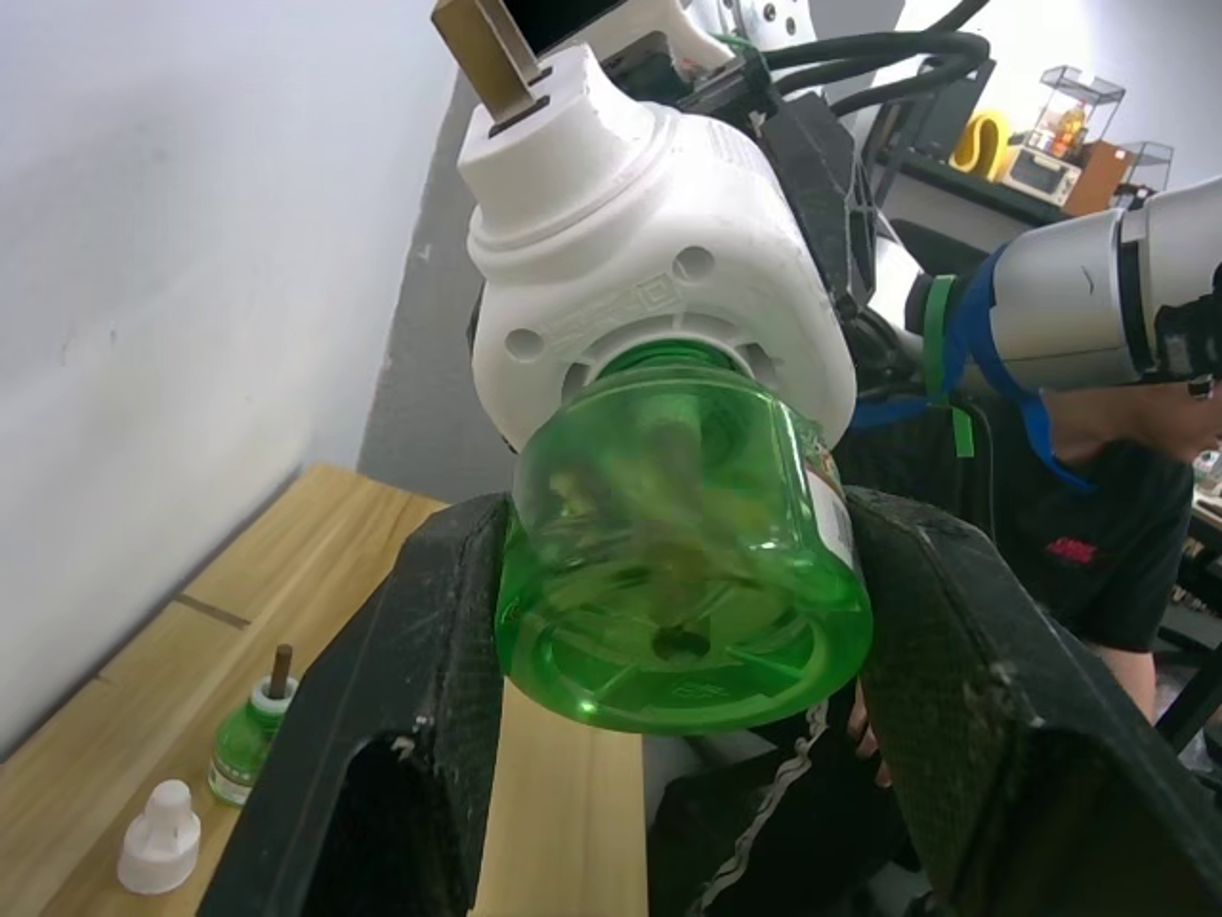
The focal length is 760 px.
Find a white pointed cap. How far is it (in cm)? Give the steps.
Location: (157, 841)
Edges: (129, 827), (198, 850)
Apparent size = sqrt((198 - 129)**2 + (850 - 827)**2) = 73 px
Real size ~ 2.8 cm
Depth = focal length * real size / apparent size = 760 * 2.8 / 73 = 29.2 cm
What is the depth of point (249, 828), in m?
0.055
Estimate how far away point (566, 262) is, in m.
0.100
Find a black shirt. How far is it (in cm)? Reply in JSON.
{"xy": [1108, 518], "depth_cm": 83.2}
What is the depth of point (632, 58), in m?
0.153
